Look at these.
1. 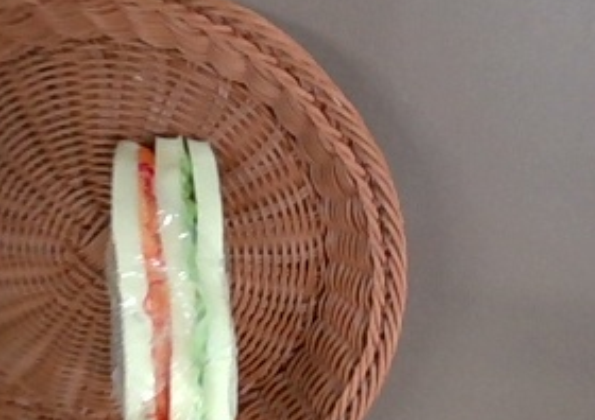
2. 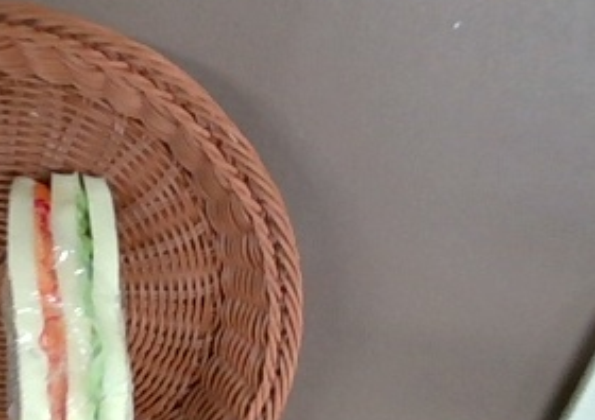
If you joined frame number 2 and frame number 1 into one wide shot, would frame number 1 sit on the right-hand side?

No.

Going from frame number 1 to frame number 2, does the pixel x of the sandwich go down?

Yes.

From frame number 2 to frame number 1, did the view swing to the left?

Yes.

